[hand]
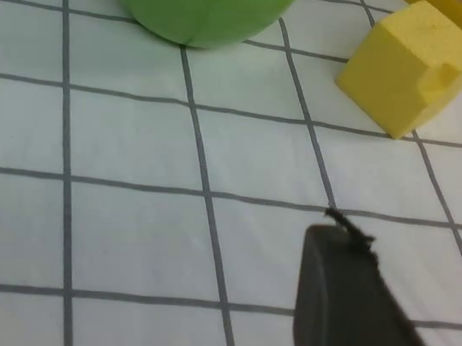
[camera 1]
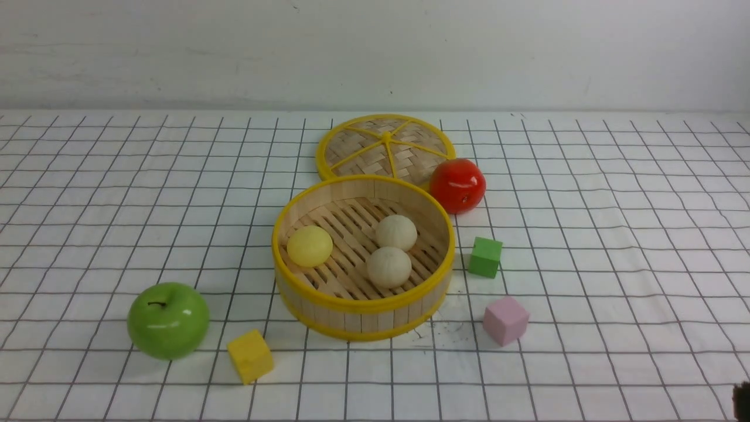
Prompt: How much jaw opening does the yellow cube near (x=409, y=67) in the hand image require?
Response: 48mm

